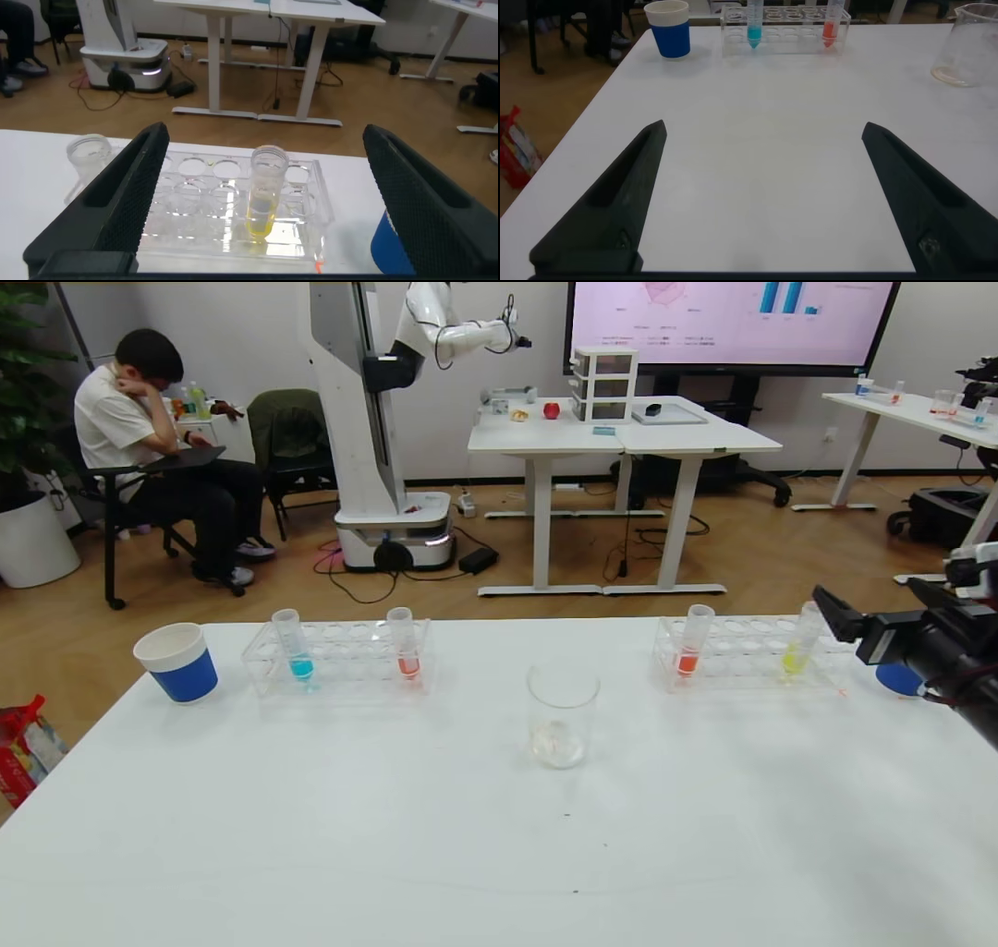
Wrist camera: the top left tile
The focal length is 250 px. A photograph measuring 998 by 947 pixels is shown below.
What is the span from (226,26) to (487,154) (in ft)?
7.197

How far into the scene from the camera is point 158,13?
115.08 inches

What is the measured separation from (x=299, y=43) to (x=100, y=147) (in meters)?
2.715

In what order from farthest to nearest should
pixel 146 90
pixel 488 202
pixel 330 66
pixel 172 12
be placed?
pixel 172 12, pixel 330 66, pixel 146 90, pixel 488 202

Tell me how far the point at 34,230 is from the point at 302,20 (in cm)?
137.0

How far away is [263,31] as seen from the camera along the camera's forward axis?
303.7 cm

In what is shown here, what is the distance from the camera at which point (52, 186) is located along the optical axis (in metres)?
0.322

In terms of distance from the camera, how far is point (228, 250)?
0.882 feet

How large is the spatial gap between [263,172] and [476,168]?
1914 millimetres

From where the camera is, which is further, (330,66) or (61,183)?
(330,66)

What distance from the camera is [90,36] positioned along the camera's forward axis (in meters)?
1.777

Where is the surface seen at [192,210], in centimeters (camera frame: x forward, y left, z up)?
(25.7, 5.5, -6.9)

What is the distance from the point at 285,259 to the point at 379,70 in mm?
2908

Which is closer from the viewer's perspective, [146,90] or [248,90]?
[146,90]

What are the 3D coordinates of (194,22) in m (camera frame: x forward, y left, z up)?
(2.995, 0.628, 1.428)

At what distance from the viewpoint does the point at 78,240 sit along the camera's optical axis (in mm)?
74

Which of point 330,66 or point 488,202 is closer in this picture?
point 488,202

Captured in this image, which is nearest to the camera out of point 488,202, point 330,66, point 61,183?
point 61,183

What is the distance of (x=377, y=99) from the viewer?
2151 millimetres

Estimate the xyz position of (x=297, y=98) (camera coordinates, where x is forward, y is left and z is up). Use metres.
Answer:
(2.075, -0.417, 0.371)

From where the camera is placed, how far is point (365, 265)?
26.7cm

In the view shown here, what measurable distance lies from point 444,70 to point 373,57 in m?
0.780

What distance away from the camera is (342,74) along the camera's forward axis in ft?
8.355
